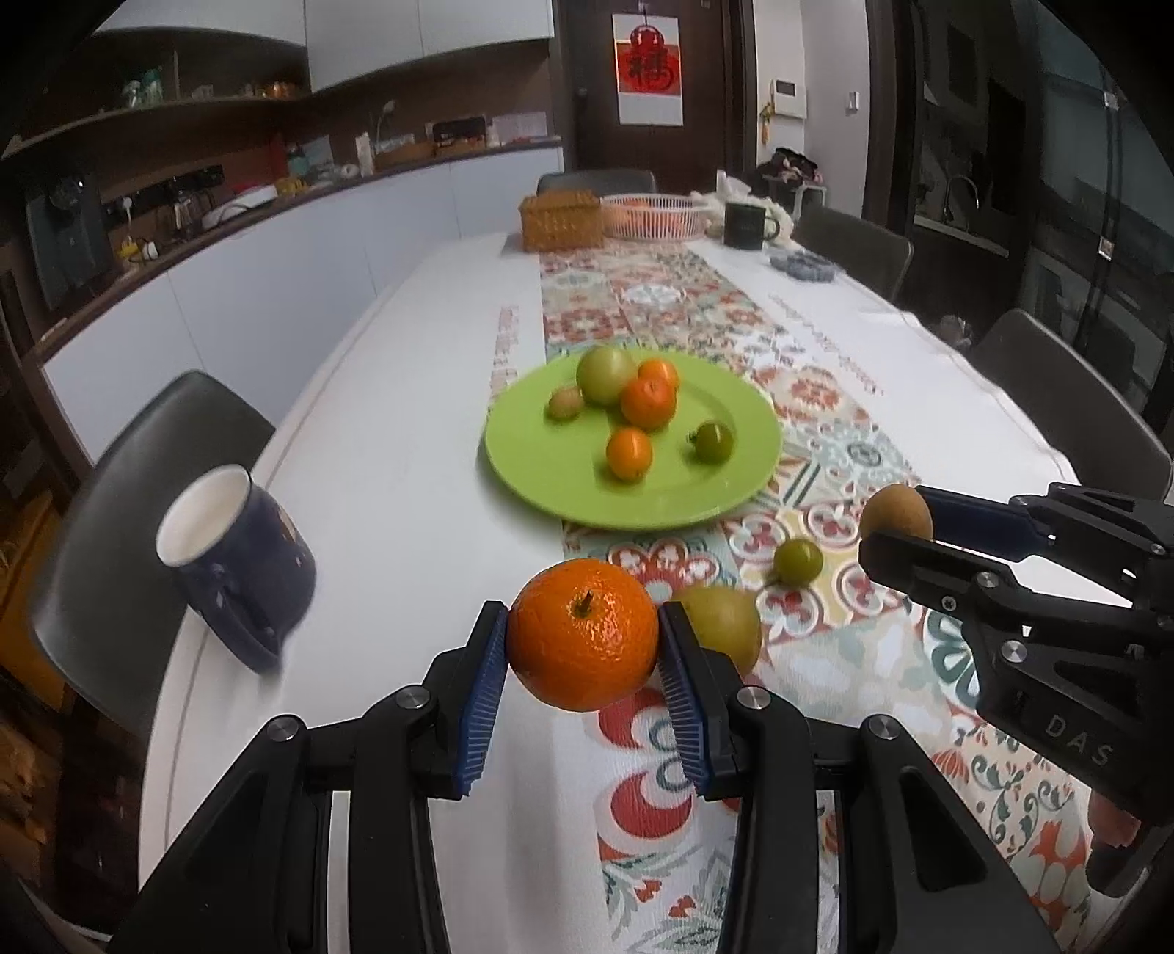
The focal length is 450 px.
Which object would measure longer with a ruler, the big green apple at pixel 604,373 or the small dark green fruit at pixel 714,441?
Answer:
The big green apple.
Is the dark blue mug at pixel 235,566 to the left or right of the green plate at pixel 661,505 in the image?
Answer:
Left.
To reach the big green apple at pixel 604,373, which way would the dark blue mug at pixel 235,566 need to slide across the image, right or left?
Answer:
Right.
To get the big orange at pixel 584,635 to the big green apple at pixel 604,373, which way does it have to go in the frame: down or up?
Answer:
Up.
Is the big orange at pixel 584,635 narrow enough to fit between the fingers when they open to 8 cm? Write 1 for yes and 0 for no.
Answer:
1
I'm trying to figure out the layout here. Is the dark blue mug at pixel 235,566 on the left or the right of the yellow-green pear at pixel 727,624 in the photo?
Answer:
Left.
